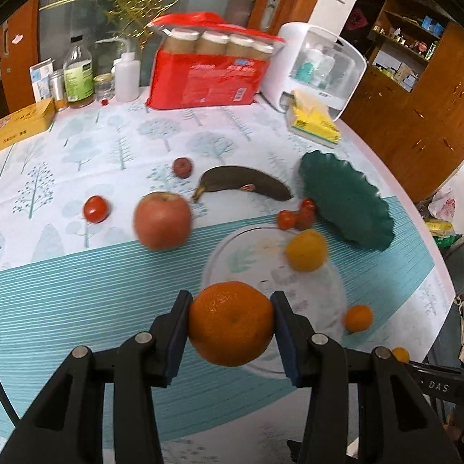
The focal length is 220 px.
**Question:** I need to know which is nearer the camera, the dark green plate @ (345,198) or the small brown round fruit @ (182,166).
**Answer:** The small brown round fruit is closer.

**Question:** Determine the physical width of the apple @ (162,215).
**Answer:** Somewhere near 6.2 centimetres.

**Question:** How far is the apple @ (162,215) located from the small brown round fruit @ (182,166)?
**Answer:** Best guess: 11.6 centimetres.

